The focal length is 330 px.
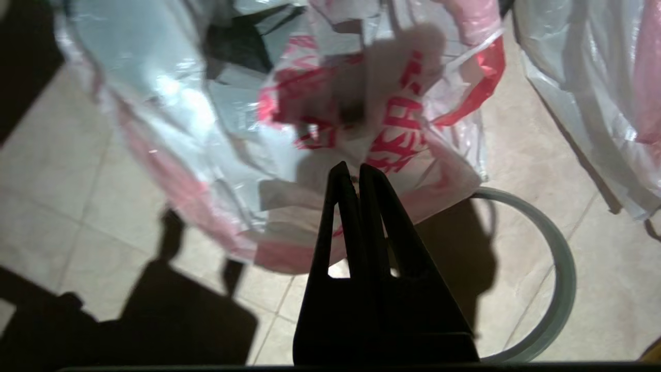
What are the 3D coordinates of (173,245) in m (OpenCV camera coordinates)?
(-0.211, 0.079, 0.439)

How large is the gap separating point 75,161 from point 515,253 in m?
0.59

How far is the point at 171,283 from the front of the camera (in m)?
0.45

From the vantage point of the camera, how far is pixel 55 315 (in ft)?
1.53

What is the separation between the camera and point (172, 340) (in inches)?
18.22

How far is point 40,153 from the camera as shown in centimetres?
43.7

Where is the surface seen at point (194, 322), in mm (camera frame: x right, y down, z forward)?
(-191, 189, 458)

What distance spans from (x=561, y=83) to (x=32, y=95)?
2.147 feet

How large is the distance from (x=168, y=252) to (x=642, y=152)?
1.758 ft

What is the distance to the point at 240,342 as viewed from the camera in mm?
461

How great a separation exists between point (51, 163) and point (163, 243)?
184mm

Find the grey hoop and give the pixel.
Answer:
(560,289)

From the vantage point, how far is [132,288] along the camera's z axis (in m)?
0.45

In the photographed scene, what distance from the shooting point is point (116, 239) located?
1.457 feet

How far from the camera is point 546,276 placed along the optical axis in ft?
1.42
